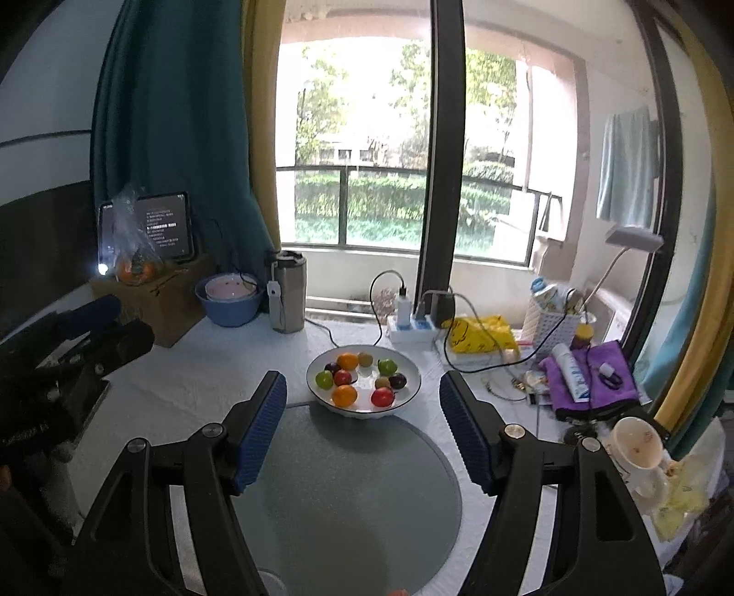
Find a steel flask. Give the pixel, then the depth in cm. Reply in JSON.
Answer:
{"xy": [288, 291], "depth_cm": 54.3}

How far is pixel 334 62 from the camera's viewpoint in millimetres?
1424

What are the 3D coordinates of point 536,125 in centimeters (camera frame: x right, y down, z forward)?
(130.2, -129.4, 150.5)

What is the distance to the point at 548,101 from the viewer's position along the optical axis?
1349 millimetres

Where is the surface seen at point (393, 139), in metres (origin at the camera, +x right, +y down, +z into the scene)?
(0.215, -1.086, 1.692)

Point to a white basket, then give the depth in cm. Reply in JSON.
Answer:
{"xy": [555, 321], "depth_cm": 44.3}

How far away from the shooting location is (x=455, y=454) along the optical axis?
1.042 ft

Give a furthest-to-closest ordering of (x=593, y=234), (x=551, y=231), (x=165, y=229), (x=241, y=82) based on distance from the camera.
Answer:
1. (x=551, y=231)
2. (x=593, y=234)
3. (x=165, y=229)
4. (x=241, y=82)

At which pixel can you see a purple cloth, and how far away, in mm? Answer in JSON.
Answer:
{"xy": [592, 376], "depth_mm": 361}

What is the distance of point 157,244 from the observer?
479 millimetres

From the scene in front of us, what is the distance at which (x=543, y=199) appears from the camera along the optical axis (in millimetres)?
1806

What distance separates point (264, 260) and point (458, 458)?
50.2 centimetres

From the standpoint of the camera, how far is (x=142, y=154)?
0.49 m

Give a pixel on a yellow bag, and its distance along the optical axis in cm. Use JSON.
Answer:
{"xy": [482, 339], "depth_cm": 48.4}

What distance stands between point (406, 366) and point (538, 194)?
2.10 metres

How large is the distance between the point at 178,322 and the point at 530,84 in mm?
2465

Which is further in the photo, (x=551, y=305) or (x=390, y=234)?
(x=390, y=234)

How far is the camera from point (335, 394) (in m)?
0.39

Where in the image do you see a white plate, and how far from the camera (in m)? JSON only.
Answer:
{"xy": [411, 390], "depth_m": 0.413}

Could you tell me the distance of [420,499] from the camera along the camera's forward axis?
25.6 cm

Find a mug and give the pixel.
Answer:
(638,445)

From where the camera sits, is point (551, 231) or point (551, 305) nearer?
point (551, 305)

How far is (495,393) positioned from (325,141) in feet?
6.19
